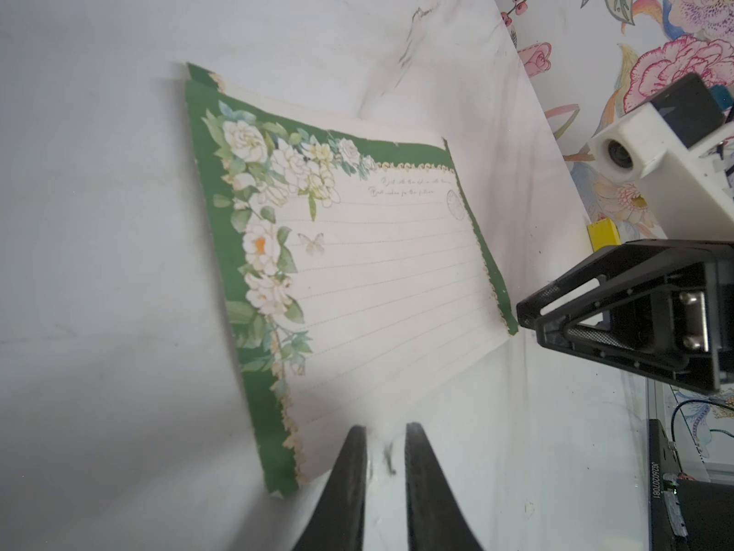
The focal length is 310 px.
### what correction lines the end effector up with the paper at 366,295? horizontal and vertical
Approximately 0.9 centimeters left and 2.0 centimeters up.

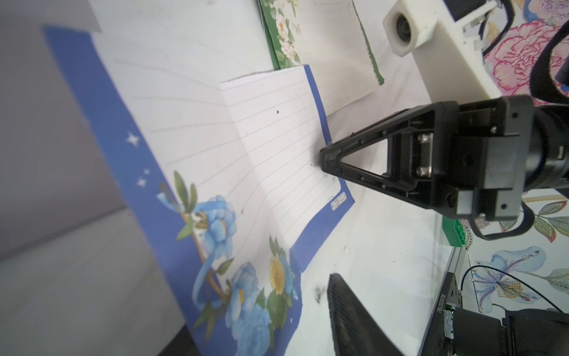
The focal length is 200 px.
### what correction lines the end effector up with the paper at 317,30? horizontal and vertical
Approximately 3.3 centimeters right and 11.5 centimeters up.

